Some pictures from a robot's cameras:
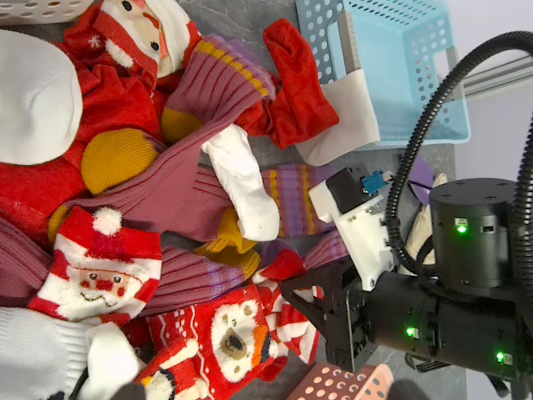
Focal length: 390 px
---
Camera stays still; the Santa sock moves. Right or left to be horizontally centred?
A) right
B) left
A) right
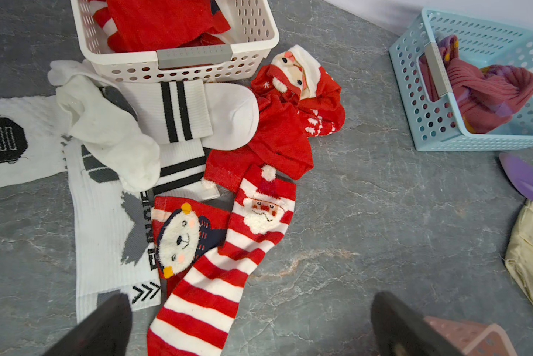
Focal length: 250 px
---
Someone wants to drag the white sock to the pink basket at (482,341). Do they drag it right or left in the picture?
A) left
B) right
B) right
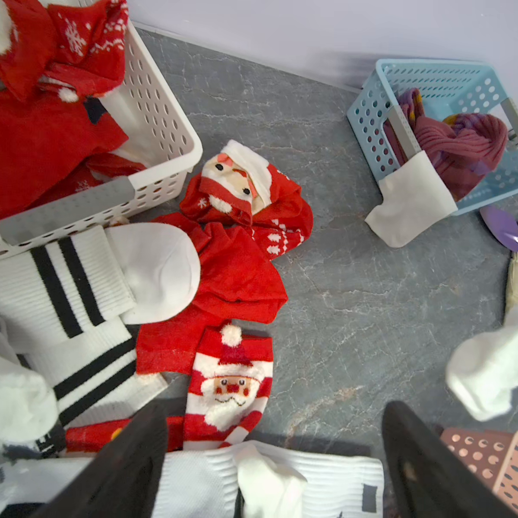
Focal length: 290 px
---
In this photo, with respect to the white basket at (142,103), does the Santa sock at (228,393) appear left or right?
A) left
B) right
B) right
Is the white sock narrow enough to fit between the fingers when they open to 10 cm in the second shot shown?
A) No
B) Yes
B) Yes
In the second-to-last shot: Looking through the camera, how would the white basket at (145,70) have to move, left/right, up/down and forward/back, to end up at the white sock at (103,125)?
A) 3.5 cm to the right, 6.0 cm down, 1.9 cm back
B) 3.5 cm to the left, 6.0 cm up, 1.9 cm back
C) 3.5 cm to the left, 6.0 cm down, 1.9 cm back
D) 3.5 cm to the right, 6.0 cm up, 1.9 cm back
C) 3.5 cm to the left, 6.0 cm down, 1.9 cm back
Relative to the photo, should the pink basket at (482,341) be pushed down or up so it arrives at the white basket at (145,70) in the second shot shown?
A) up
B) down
A) up
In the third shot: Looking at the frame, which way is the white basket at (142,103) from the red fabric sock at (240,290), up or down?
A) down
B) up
B) up
